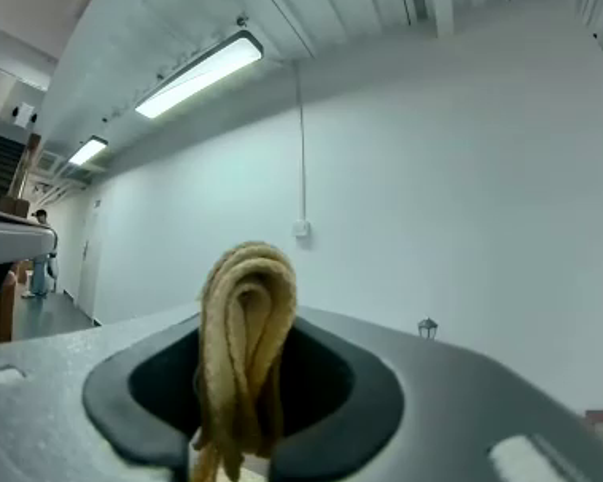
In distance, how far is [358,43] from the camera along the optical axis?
125.5cm

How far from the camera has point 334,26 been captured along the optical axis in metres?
1.155

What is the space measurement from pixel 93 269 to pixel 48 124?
2.055 metres

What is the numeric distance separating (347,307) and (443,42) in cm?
153.6

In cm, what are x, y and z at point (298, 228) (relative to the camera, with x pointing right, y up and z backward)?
(-1.6, 6.8, -133.1)

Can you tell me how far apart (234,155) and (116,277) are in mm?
2039

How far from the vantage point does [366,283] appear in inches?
46.90

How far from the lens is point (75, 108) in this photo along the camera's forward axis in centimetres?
153.3

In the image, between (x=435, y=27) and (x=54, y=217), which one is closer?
(x=435, y=27)

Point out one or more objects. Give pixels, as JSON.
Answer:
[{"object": "yellow folds", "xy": [242, 366]}]

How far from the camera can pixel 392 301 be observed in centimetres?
113.4

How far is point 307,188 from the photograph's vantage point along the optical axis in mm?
1356

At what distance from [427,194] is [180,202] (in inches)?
70.46

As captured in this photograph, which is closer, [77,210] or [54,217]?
[77,210]

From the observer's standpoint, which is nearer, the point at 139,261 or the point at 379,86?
the point at 379,86

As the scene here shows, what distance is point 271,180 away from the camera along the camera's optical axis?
1.467m

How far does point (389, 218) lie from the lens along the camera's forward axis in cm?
116.6

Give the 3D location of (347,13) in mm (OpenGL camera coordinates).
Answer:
(364, 1323, -1063)
